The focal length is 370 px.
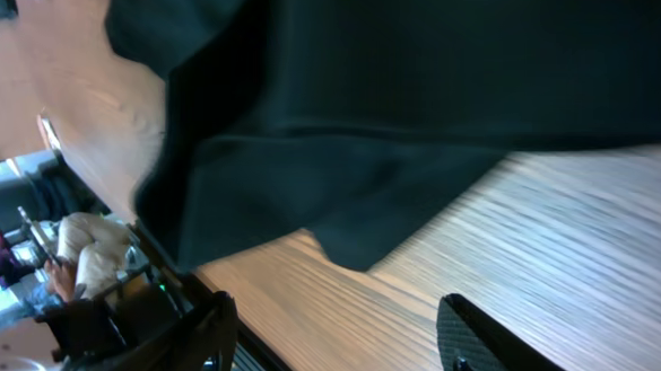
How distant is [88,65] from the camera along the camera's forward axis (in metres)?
0.451

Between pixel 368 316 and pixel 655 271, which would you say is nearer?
pixel 655 271

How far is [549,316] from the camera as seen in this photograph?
15.7cm

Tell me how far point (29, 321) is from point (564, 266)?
0.452 metres

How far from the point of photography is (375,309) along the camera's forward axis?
23.9 cm

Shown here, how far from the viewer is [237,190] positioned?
5.16 inches

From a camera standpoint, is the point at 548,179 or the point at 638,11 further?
the point at 548,179

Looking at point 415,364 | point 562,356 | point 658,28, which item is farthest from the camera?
point 415,364

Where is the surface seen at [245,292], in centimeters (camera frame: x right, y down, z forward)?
(-8.6, 10.9, 37.6)

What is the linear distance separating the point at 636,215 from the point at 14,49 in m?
0.957

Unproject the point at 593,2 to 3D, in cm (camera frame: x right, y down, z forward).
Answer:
(7.4, -5.1, 10.0)

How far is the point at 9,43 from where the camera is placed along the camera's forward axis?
27.36 inches

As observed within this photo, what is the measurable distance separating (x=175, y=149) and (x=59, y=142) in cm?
81.8

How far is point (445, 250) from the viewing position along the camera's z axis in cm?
18.2

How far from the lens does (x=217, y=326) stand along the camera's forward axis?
8.2cm

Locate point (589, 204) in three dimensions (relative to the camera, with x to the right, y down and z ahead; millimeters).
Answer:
(93, 7, 130)

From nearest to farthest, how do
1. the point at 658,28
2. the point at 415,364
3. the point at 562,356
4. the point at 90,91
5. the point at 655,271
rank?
the point at 658,28
the point at 655,271
the point at 562,356
the point at 415,364
the point at 90,91

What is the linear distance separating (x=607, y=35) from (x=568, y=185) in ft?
0.176

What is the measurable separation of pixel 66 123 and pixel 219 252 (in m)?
0.688

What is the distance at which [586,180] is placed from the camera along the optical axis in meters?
0.128

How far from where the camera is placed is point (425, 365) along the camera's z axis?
0.743 ft

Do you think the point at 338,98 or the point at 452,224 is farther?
the point at 452,224

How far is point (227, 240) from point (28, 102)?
85.9 cm
